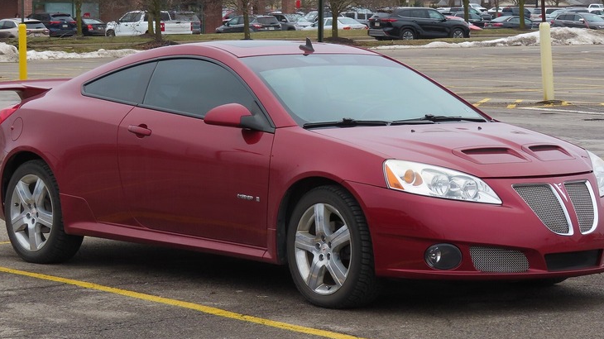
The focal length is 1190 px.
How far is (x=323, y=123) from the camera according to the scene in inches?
252

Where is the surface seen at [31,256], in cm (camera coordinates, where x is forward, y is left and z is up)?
(756, 172, -55)

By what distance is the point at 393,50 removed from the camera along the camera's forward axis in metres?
47.6

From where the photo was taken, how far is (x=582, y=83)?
1072 inches

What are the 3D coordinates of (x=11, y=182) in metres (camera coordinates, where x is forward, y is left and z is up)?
(7.71, 1.88, -0.08)

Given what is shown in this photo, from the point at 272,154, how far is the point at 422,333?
1.35m

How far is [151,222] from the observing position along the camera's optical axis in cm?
700

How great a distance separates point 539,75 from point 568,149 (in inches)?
960

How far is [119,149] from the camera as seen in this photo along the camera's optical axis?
7.11 meters

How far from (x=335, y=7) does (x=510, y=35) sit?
14629 millimetres

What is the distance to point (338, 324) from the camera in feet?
18.7

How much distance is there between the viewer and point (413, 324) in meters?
5.70

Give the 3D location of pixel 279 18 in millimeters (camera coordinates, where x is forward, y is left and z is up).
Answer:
(70028, 1338, 8883)

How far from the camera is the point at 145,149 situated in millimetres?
6948

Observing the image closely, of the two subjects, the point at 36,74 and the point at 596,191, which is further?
the point at 36,74

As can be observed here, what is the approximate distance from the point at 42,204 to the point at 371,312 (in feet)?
8.70

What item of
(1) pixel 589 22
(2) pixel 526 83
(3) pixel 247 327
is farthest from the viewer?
(1) pixel 589 22

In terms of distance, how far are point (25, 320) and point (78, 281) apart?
1.12 metres

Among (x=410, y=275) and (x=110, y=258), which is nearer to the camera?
(x=410, y=275)

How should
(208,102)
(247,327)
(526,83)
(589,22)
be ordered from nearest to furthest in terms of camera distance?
(247,327) → (208,102) → (526,83) → (589,22)

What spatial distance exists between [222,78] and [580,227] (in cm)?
223

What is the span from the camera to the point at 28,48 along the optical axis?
4769 centimetres

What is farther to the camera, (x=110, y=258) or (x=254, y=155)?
(x=110, y=258)
